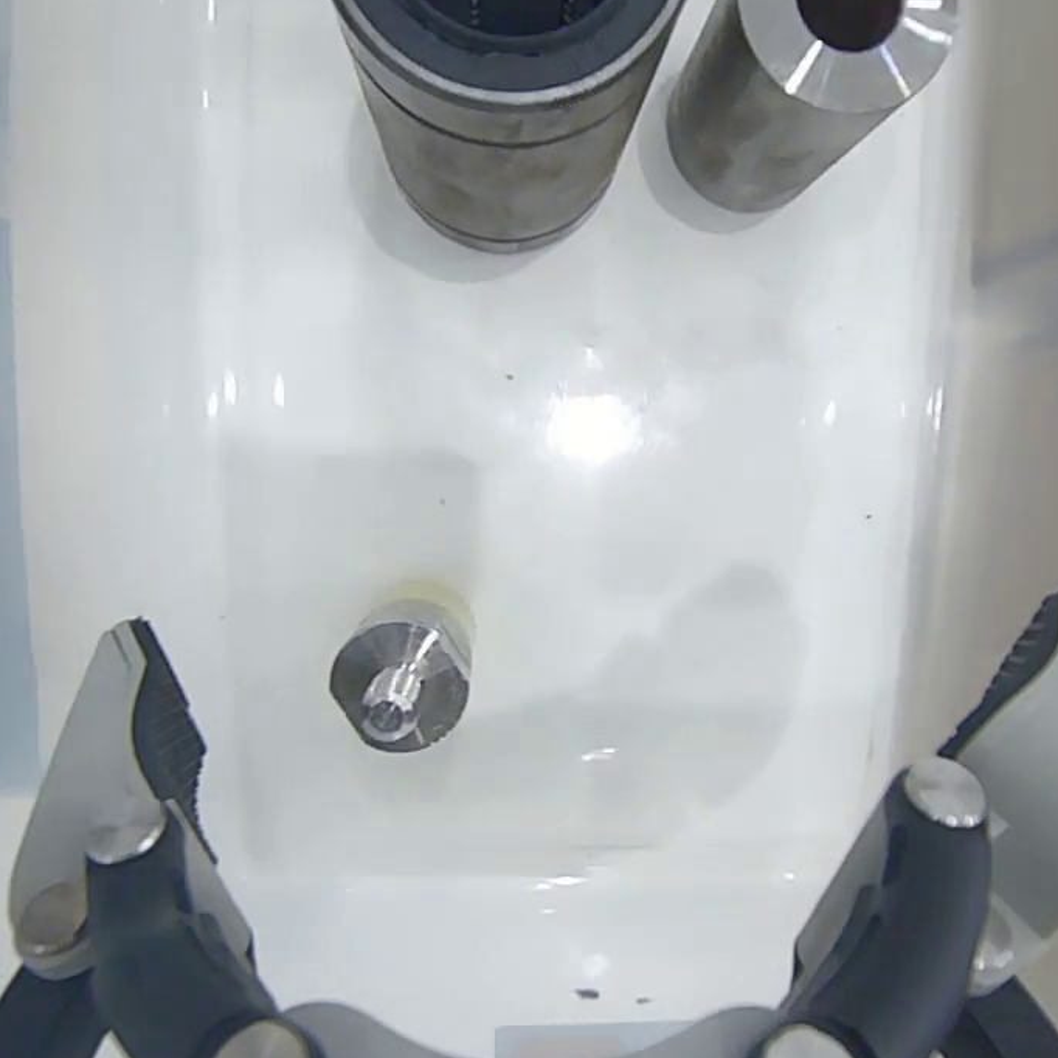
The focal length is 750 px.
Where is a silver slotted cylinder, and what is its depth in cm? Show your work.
Location: (832, 20)
Edge pixels: (716, 6), (910, 97)
Span in pixels = sqrt((910 - 716)^2 + (97 - 6)^2) = 214 px
Physical span ≈ 3.5 cm
Depth = focal length * physical span / span in pixels = 750 * 3.5 / 214 = 12.3 cm
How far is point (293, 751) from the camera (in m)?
0.180
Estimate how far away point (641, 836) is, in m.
0.191
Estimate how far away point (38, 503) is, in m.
0.164
